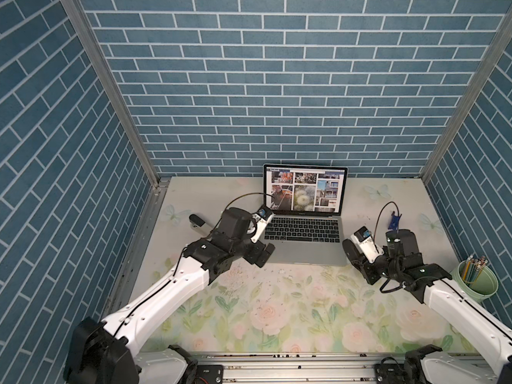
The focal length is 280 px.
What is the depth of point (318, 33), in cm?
82.1
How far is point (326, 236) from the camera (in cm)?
104.1
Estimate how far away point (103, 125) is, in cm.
91.9
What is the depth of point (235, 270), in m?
0.961
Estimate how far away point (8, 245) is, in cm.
58.4
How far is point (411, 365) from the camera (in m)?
0.667
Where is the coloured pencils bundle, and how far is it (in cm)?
(474, 266), 78.1 cm
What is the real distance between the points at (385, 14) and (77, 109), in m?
0.899
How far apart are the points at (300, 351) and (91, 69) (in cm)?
104.3
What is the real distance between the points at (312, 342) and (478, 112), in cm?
91.3
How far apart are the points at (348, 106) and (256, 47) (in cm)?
37.0
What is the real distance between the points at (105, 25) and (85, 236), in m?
0.605
